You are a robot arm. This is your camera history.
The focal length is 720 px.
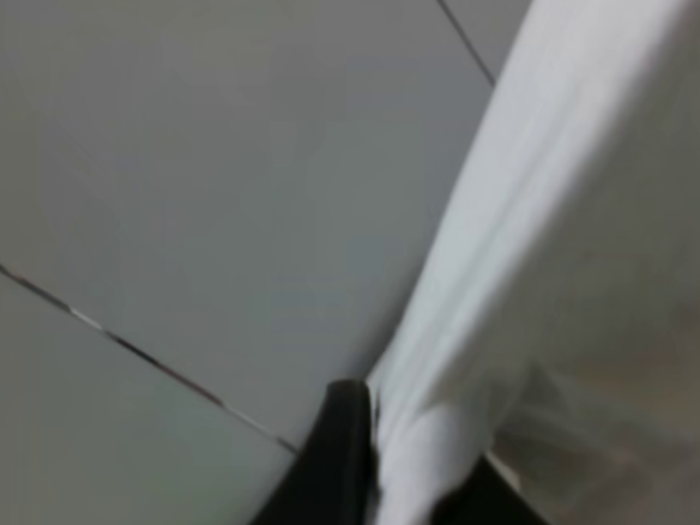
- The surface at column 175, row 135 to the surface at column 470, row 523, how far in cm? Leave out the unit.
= 34.5
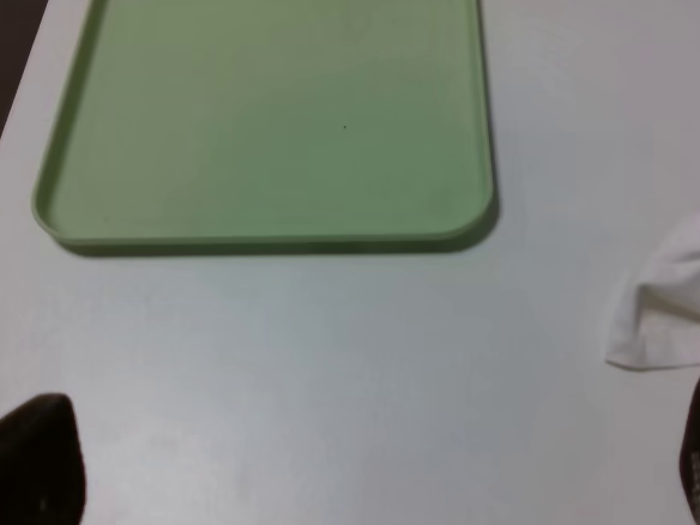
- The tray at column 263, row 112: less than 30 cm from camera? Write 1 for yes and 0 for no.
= 0
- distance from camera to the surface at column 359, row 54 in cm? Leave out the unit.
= 43.6
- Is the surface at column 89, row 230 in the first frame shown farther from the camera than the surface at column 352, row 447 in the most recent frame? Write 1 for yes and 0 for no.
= 1
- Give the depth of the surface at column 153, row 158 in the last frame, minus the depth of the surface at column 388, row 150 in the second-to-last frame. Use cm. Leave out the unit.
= -8.4
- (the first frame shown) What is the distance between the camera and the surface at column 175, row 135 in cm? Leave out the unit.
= 39.4
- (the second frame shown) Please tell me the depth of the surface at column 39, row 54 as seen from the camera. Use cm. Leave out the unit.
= 45.3
